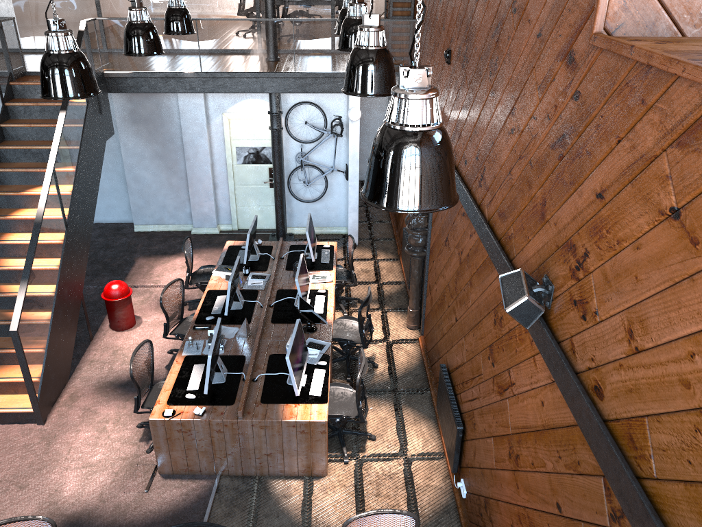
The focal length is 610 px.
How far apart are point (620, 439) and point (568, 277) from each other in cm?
90

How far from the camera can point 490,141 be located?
15.8ft

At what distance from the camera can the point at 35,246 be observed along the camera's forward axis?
265 inches

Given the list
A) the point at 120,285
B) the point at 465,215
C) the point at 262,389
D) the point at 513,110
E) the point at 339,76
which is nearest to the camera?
the point at 513,110

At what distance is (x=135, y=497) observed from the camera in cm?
600

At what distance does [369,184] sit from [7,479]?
222 inches

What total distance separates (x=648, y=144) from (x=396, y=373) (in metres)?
5.73

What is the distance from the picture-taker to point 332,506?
19.5ft

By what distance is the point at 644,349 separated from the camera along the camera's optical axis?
2.49 meters

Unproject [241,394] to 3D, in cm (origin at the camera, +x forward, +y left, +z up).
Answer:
(628, 113, -135)

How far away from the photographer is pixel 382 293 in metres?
9.64

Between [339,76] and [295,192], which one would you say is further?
[295,192]

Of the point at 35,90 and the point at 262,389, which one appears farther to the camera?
the point at 35,90

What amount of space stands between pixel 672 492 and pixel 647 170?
1.24 meters

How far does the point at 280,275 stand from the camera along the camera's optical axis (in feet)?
28.1

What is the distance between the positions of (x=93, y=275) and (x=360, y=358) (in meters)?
5.67

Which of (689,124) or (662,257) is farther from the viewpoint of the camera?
(662,257)

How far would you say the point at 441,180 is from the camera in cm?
256

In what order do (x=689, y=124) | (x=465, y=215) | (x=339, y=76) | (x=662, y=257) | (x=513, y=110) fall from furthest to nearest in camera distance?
(x=339, y=76), (x=465, y=215), (x=513, y=110), (x=662, y=257), (x=689, y=124)

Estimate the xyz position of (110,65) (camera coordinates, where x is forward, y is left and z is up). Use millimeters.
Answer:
(8867, 3504, 2885)

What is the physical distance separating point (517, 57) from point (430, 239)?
12.4 feet

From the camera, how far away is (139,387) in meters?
6.37

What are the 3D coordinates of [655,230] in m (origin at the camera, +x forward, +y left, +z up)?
(2.39, -1.19, 0.13)
